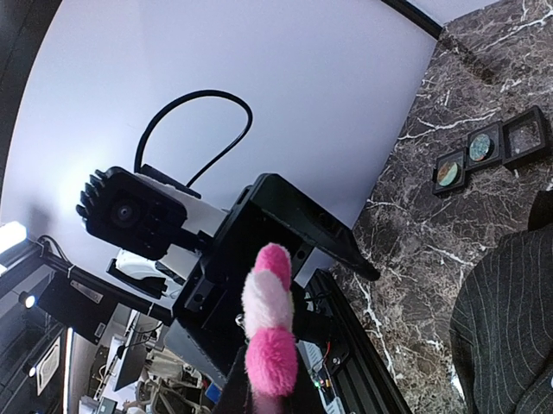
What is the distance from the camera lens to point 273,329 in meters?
0.07

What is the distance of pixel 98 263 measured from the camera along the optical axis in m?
0.69

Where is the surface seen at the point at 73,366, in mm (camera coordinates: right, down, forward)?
(-3343, 2727, 3768)

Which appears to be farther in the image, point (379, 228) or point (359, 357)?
point (379, 228)

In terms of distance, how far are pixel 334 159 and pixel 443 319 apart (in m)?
0.43

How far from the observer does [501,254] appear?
0.645 feet

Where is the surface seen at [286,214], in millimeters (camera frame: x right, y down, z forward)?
(8, 3, 142)

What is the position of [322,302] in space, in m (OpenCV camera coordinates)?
(0.116, 0.205, 0.610)

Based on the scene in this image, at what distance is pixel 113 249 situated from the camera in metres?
0.69

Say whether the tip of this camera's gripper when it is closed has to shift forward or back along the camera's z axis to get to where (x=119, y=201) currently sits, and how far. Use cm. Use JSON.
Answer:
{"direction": "forward", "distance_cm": 4.0}

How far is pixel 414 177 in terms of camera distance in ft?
1.68

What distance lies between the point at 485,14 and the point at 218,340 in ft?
2.36

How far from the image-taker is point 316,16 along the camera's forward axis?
1.896 feet

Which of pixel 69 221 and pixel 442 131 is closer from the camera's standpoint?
pixel 442 131

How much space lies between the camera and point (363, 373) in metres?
0.41

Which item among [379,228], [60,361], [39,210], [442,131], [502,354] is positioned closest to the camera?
[502,354]

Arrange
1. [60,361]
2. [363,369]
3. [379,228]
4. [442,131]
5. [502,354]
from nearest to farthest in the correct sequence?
[502,354], [363,369], [442,131], [379,228], [60,361]

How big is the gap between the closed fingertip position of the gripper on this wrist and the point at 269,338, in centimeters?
3.5

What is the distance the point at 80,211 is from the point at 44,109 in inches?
27.78

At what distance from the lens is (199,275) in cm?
18.7

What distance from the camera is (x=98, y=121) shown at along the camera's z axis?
0.60 metres

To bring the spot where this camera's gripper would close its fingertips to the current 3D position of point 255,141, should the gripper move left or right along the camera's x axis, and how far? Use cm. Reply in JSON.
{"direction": "left", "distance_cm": 3.0}

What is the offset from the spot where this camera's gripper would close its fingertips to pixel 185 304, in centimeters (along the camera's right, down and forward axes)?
(-5.5, 1.2, 8.8)

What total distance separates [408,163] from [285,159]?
26.7 cm

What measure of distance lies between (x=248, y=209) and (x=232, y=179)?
19.69 inches

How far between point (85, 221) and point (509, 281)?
0.918ft
